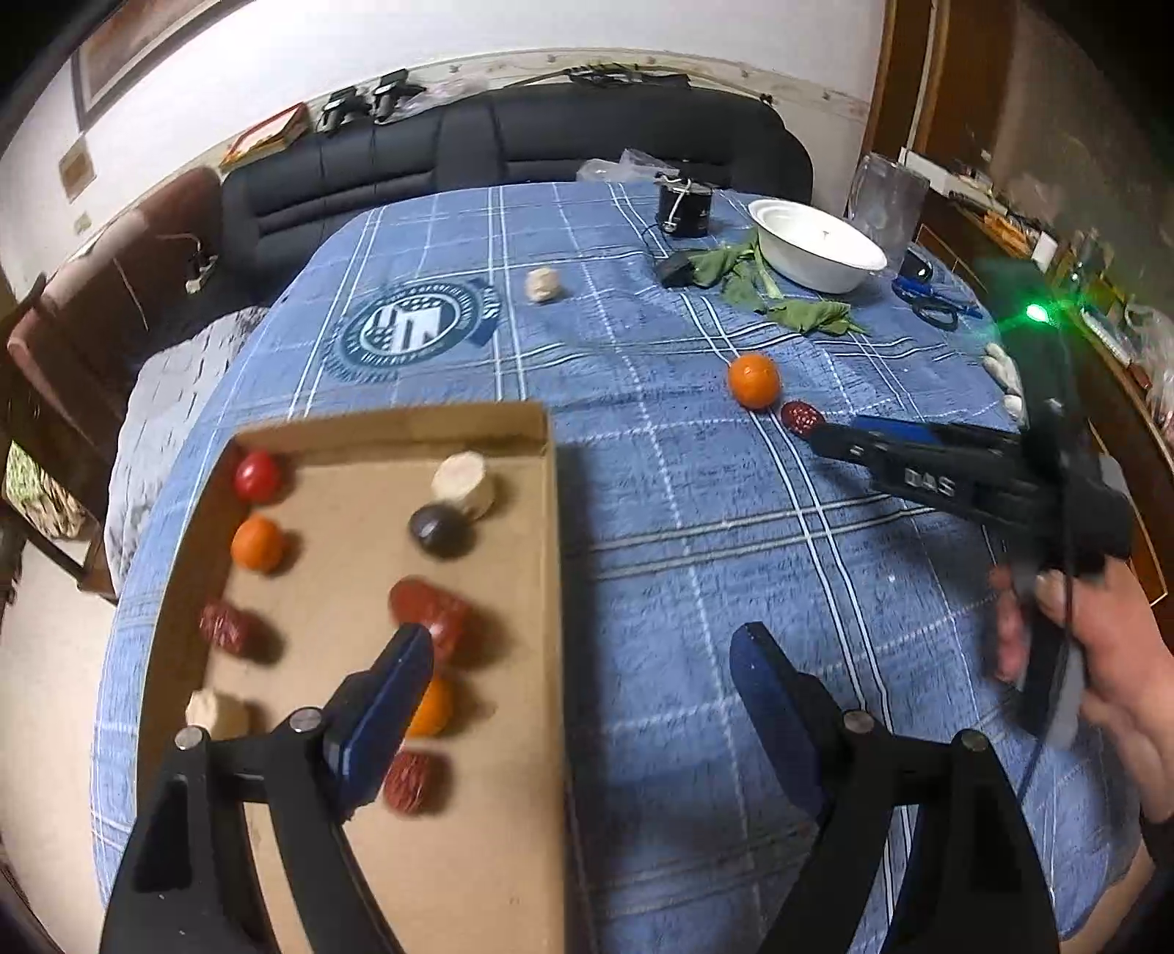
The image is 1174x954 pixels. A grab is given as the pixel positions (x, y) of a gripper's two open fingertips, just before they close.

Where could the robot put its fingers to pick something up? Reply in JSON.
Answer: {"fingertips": [[238, 589], [294, 514]]}

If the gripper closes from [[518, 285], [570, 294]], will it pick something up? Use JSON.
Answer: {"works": true}

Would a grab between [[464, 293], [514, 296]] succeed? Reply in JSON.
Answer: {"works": false, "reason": "misses"}

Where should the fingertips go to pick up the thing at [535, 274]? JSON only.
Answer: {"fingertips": [[516, 290], [567, 296]]}

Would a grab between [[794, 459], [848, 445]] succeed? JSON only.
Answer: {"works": false, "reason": "misses"}

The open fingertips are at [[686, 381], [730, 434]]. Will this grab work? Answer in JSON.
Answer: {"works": false, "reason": "misses"}

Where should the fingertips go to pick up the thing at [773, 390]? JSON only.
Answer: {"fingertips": [[718, 360], [779, 431]]}

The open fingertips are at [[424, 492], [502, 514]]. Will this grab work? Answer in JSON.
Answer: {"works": true}

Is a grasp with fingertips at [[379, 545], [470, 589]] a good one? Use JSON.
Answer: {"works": false, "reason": "slips"}

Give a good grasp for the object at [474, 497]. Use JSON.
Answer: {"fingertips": [[414, 498], [500, 528]]}

